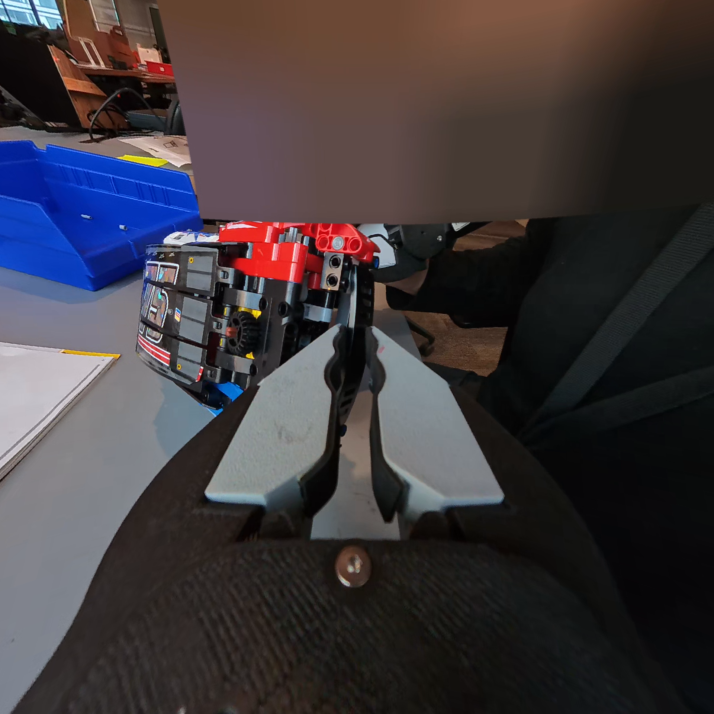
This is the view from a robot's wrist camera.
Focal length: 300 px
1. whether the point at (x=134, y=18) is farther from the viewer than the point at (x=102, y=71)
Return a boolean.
True
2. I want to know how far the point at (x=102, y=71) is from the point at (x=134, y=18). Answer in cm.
405.0
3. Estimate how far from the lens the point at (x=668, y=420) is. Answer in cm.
18.3
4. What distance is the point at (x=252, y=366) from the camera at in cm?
14.3
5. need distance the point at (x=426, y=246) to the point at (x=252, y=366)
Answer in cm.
18.5
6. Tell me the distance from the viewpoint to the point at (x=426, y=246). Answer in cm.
25.5
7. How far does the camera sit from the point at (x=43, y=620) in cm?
14.9
